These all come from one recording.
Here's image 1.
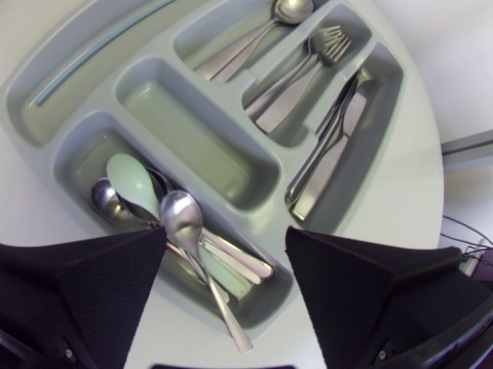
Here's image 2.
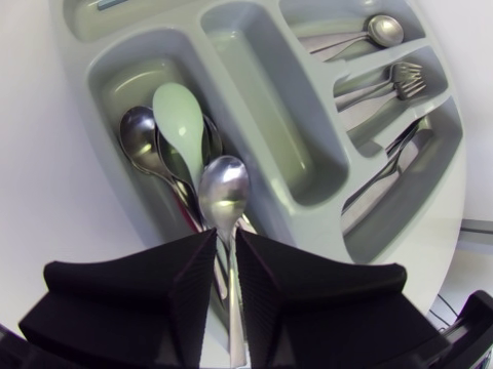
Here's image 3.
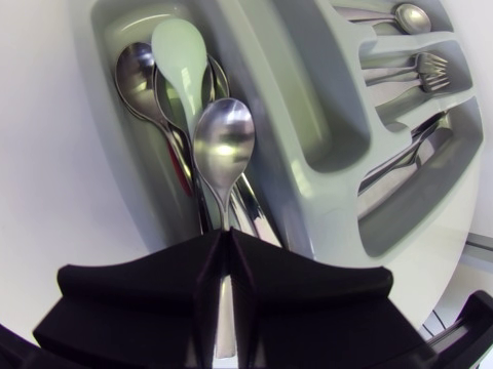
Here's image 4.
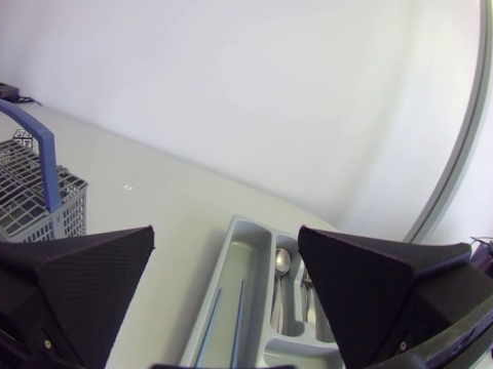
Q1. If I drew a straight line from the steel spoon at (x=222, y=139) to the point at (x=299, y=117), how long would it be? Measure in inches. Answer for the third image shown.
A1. 2

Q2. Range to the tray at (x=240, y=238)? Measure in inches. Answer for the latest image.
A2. 18

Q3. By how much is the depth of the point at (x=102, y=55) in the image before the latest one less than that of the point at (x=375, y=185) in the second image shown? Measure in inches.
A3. 4

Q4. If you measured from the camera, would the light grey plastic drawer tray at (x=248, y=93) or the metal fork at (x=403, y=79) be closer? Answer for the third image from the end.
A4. light grey plastic drawer tray

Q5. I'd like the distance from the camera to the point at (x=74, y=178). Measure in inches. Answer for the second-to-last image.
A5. 4

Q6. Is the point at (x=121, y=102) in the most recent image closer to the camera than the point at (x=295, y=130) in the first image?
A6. no

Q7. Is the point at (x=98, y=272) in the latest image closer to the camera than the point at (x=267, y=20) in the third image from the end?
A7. yes

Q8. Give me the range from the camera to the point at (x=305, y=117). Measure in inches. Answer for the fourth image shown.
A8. 27

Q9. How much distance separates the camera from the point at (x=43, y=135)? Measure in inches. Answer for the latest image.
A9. 6

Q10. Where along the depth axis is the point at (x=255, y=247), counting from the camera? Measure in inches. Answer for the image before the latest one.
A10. 3

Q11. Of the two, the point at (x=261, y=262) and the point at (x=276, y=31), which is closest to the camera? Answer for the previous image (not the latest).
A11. point at (x=261, y=262)

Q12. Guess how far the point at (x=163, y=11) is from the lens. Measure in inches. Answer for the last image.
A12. 22

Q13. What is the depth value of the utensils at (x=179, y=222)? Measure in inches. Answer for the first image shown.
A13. 5

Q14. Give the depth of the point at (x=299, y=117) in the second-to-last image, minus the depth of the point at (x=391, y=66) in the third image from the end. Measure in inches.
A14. -3

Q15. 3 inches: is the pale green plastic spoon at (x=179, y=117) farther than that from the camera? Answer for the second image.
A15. yes

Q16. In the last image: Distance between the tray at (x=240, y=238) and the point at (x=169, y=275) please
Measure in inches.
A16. 7

